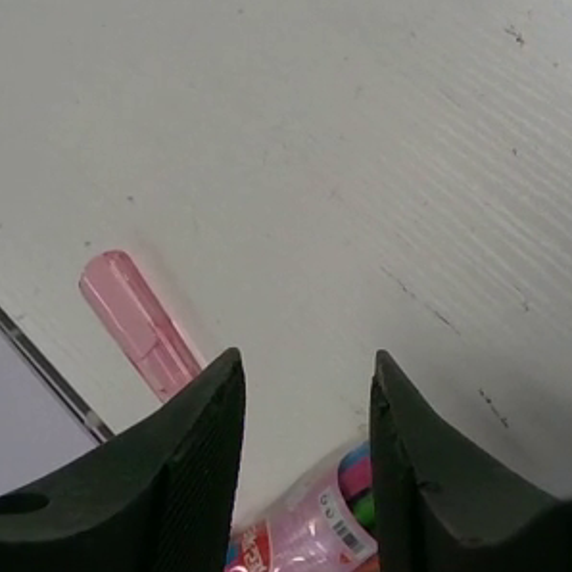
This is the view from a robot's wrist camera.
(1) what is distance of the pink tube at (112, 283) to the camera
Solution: 0.330 m.
